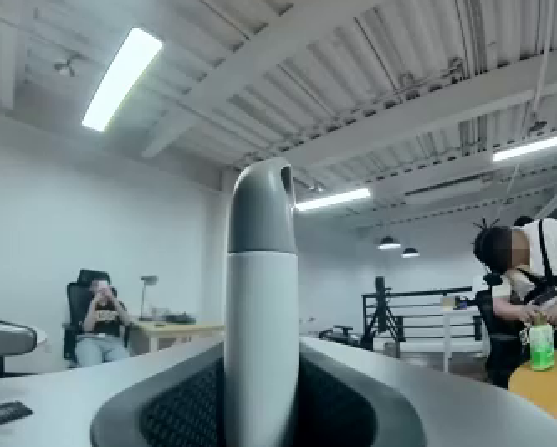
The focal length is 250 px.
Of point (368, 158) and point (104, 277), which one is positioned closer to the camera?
point (104, 277)

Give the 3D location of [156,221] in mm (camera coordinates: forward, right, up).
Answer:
(3258, -1678, 3)

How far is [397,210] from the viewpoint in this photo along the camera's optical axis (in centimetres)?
603.7

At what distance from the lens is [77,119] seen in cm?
246.5

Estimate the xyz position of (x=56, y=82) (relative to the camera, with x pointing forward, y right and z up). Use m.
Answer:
(1.942, -2.451, 1.501)

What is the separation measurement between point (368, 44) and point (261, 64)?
100.6 centimetres

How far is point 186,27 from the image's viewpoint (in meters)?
1.647

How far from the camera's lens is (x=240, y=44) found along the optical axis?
1.867 metres

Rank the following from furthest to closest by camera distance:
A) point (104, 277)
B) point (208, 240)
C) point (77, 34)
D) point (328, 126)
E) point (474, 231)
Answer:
point (474, 231) → point (208, 240) → point (328, 126) → point (104, 277) → point (77, 34)

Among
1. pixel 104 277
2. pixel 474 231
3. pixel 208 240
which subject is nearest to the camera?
pixel 104 277

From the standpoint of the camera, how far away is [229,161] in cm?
398.1

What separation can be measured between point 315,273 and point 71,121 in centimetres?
558.5

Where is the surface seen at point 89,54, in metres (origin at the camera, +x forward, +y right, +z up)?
(1.713, -1.788, 1.569)

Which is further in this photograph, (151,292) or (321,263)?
(321,263)

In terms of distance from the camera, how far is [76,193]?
2.472 m

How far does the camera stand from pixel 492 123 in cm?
280.6

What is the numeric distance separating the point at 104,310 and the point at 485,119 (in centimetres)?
518.2

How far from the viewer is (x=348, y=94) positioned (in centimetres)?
251.8

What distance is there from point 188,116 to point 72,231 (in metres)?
1.903

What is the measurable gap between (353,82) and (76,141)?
10.895 ft

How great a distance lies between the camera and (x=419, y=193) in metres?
4.604

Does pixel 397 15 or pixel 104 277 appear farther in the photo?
pixel 104 277

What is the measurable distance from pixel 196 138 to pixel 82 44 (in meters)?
1.861
